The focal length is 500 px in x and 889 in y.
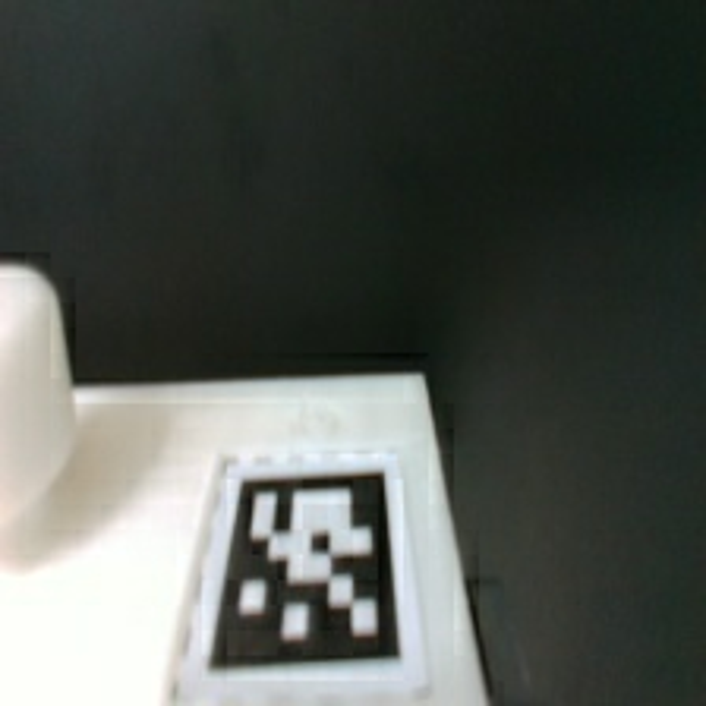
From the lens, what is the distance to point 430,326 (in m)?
0.099
